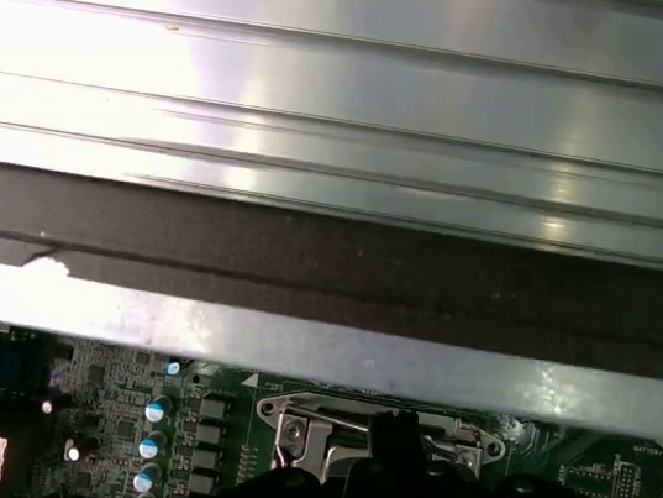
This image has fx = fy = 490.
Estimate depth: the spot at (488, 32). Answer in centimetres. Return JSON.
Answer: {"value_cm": 22.3}
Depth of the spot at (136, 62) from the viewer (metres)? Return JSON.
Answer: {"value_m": 0.233}
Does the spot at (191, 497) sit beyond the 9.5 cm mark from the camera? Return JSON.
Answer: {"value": true}
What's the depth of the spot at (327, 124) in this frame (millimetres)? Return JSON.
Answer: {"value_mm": 230}
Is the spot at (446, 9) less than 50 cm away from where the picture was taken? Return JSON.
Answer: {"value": true}
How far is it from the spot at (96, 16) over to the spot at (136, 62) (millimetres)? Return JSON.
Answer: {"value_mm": 30}
